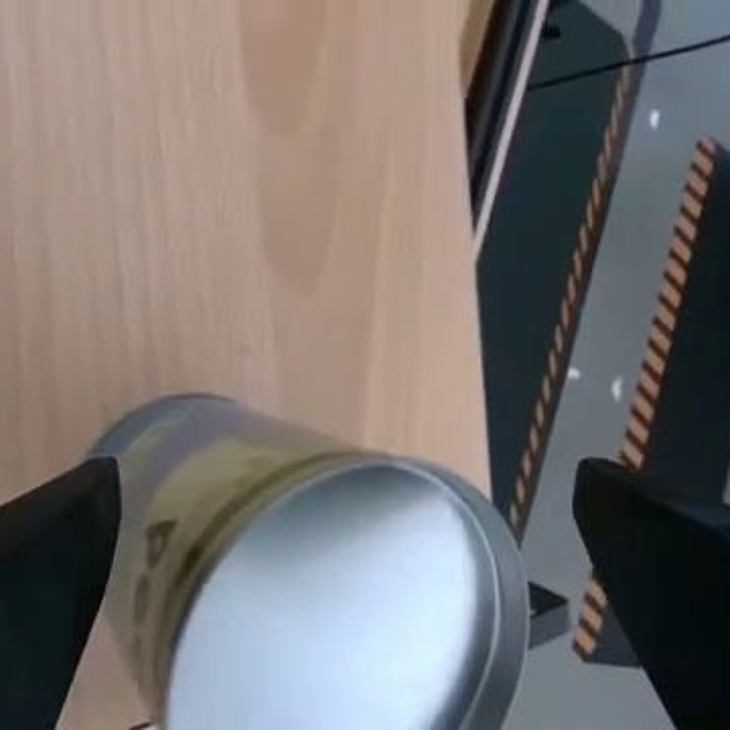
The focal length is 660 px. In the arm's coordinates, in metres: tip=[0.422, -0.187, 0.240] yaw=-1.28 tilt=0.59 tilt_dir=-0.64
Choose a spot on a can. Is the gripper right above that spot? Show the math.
Can: at (321, 558)
Going straight down, the gripper lands at: (324, 472)
Error right in the image ≈ 0.000 m
Error up in the image ≈ -0.016 m
Image right, in the arm's axes = (cos(yaw), sin(yaw)) = (cos(-1.28), sin(-1.28)) = (0.287, -0.958)
Image up, in the arm's axes = (-sin(yaw), cos(yaw)) = (0.958, 0.287)
Move = error right * image right + error up * image up = 0.000 * (0.287, -0.958) + (-0.016) * (0.958, 0.287) = (-0.015, -0.005) m
Target = tip + move = (0.422, -0.187) + (-0.015, -0.005) = (0.407, -0.192) m
Distance to move = sqrt((-0.015)^2 + (-0.005)^2) = 0.016 m
Lined up (within 0.02 m)? 0.016 < 0.02, so yes
